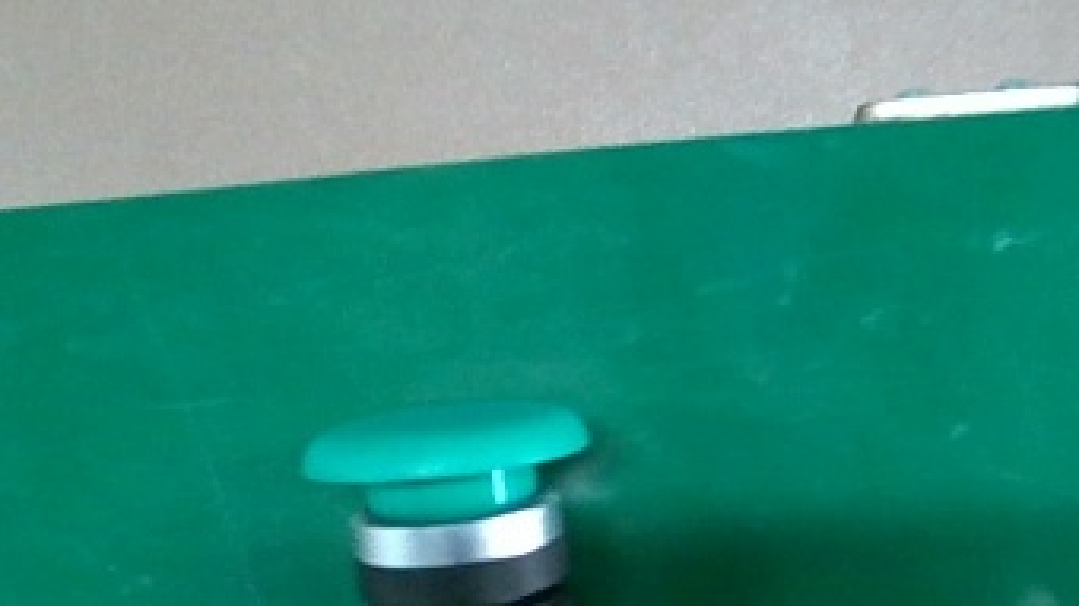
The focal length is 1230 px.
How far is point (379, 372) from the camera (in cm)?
18.5
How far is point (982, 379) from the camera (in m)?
0.178
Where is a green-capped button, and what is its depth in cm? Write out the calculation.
Position in the image: (433, 464)
Edges: (303, 469), (563, 457)
Span in pixels = sqrt((563 - 303)^2 + (469 - 457)^2) = 260 px
Actual span ≈ 3.7 cm
Depth = focal length * actual span / span in pixels = 1230 * 3.7 / 260 = 17.5 cm
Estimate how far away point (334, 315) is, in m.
0.185
